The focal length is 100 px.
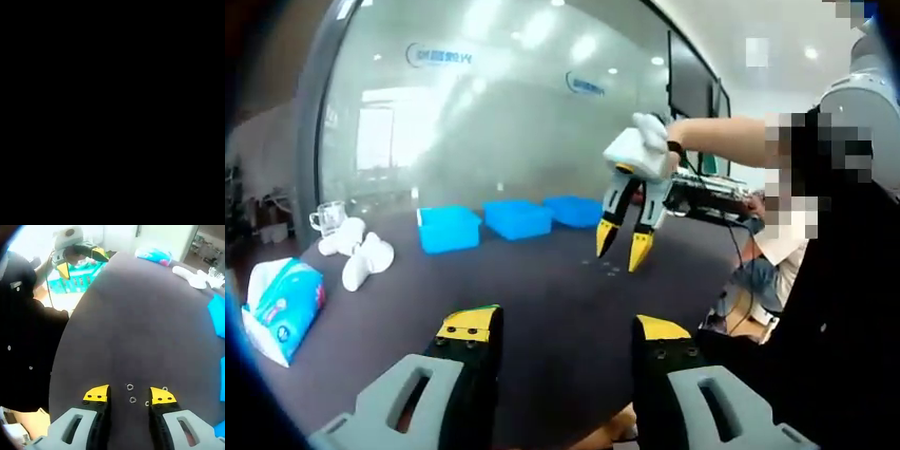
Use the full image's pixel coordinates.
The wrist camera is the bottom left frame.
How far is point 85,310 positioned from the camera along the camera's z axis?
201 millimetres

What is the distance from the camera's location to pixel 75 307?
0.21 m

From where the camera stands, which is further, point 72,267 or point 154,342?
point 72,267

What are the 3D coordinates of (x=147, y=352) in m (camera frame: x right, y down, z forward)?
(0.056, 0.025, 0.154)

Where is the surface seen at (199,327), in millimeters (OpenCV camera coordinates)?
(198, -27, 162)

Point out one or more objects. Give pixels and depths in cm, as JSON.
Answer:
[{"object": "dark worktop", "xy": [140, 318], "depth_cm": 18.0}, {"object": "green crate", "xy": [77, 278], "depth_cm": 105.1}]

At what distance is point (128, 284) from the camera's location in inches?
8.82

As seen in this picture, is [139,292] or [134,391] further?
[139,292]

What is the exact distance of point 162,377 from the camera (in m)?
0.14

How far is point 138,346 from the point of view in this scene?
6.27 inches

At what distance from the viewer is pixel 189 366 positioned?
5.26 inches

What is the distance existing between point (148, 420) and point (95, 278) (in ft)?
1.13

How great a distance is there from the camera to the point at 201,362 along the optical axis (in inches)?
5.17

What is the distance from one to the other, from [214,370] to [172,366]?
0.12 meters

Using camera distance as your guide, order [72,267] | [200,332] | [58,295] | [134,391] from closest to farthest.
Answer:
[134,391] → [200,332] → [72,267] → [58,295]

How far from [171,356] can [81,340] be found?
6.28 inches

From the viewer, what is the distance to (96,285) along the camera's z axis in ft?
0.76

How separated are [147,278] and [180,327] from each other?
17.0 cm
